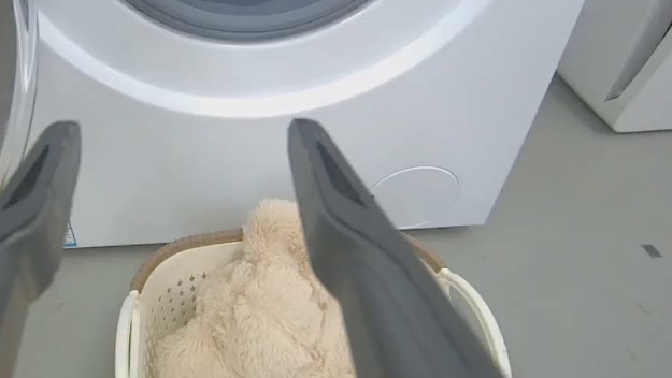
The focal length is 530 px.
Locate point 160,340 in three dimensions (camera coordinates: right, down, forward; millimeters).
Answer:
(-163, 144, 493)

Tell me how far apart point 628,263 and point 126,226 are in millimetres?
639

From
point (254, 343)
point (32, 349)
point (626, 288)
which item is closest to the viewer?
point (254, 343)

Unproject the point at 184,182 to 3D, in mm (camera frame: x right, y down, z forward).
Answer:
(-171, -5, 587)

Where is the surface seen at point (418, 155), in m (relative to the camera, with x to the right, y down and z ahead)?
(0.089, -0.039, 0.637)

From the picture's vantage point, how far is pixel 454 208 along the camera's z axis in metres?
0.72

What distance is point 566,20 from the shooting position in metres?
0.54

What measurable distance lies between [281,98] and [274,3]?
0.10 meters

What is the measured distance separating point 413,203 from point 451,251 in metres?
0.10

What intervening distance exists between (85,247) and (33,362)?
0.515ft

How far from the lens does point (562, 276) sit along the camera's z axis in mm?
761

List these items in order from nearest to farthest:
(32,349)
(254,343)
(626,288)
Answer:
(254,343) < (32,349) < (626,288)

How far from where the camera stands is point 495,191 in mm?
714

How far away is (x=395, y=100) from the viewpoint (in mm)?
569

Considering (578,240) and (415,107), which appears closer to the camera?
(415,107)

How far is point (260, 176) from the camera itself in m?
0.61

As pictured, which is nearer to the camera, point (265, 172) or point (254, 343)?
point (254, 343)

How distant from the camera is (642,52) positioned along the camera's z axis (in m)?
0.88

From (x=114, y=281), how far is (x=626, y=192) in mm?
735

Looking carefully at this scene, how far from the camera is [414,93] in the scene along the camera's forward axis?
0.57 metres

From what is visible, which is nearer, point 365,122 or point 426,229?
point 365,122

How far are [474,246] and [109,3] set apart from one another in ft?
1.84

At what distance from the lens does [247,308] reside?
0.47 metres
